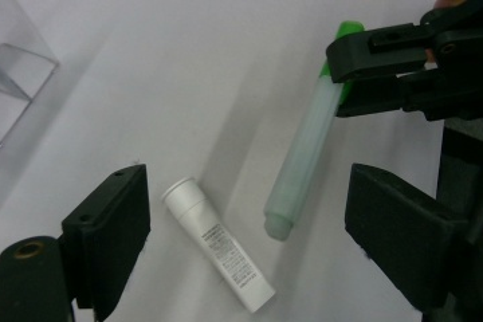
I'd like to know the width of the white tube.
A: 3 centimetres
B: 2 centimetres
B

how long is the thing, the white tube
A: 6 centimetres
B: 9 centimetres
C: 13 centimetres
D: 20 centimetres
B

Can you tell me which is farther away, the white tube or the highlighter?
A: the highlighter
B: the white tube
B

